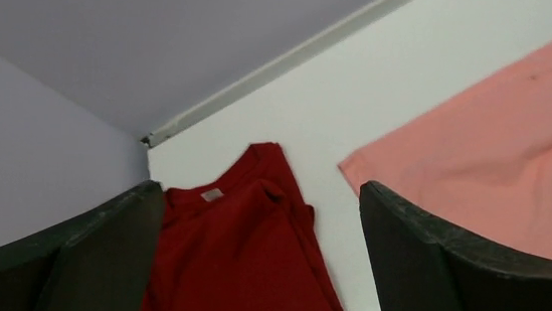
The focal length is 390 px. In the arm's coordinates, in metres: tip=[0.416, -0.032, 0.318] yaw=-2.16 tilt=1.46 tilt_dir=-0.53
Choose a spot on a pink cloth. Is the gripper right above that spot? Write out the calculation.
Pink cloth: at (496, 162)
Where the gripper would land: (403, 306)
Error right in the image ≈ 0.116 m
Error up in the image ≈ 0.128 m
Image right, in the arm's axes = (cos(yaw), sin(yaw)) = (cos(-2.16), sin(-2.16)) = (-0.556, -0.831)
Image up, in the arm's axes = (-sin(yaw), cos(yaw)) = (0.831, -0.556)
Move = error right × image right + error up × image up = 0.116 × (-0.556, -0.831) + 0.128 × (0.831, -0.556) = (0.042, -0.168) m
Target = tip + move = (0.416, -0.032) + (0.042, -0.168) = (0.458, -0.200) m
Distance to move = √(0.042² + (-0.168)²) = 0.173 m
Lined up (within 0.02 m)? 0.173 ≥ 0.02, so no
